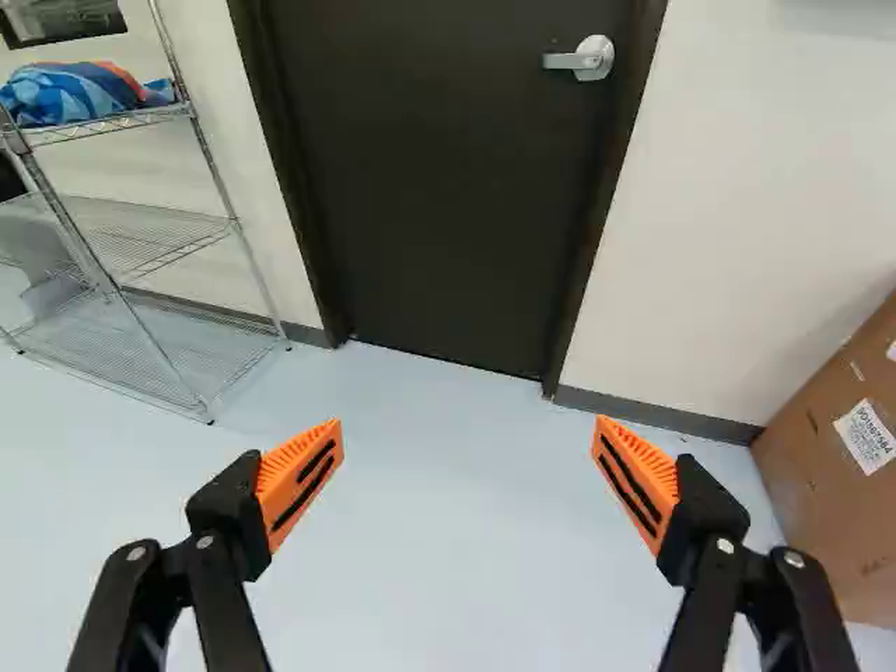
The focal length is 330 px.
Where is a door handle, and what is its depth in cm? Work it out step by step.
Location: (592, 59)
Opposite edges: (542, 58), (613, 58)
Size in the image = 613 - 542 = 71 px
Actual size: about 14.9 cm
Distance from the camera = focal length * actual size / size in the image = 330 * 14.9 / 71 = 69.3 cm
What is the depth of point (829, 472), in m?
0.79
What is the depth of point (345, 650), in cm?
72.8
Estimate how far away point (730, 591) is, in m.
0.09
